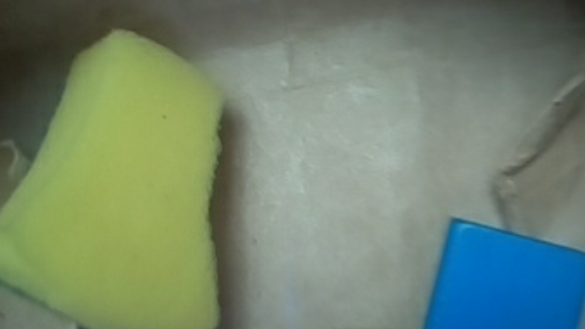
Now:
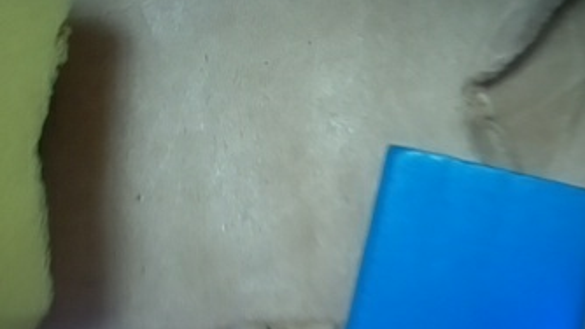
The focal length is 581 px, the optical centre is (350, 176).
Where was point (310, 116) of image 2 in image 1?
[382, 185]
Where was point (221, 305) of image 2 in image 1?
[320, 320]
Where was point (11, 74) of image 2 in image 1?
[191, 164]
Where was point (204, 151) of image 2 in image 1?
[304, 209]
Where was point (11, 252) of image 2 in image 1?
[195, 289]
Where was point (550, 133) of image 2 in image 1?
[549, 202]
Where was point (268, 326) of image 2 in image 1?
out of view
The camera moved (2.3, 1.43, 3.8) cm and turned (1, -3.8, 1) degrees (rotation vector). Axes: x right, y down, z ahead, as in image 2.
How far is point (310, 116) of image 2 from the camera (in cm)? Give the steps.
Match in image 1: (382, 185)
Lens distortion: small
With the camera's turn undone = (382, 185) rotated by (-1, 3.8, -1) degrees = (421, 194)
Parallax in x = 421 - 310 = 111 px
Pixels from centre = 421 - 350 = 71 px
Depth = (focal length × move right - pixels from centre × move ahead) / parallax = (581 × 2.3 - 71 × 3.8) / 111 = (1336.3 - 269.8) / 111 = 1066.5 / 111 = 9.6 cm
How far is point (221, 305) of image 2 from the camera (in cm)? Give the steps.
Match in image 1: (320, 320)
Lens distortion: small
With the camera's turn undone = (320, 320) rotated by (-1, 3.8, -1) degrees = (361, 331)
Parallax in x = 361 - 221 = 140 px
Pixels from centre = 361 - 350 = 11 px
Depth = (focal length × move right - pixels from centre × move ahead) / parallax = (581 × 2.3 - 11 × 3.8) / 140 = (1336.3 - 41.8) / 140 = 1294.5 / 140 = 9.2 cm
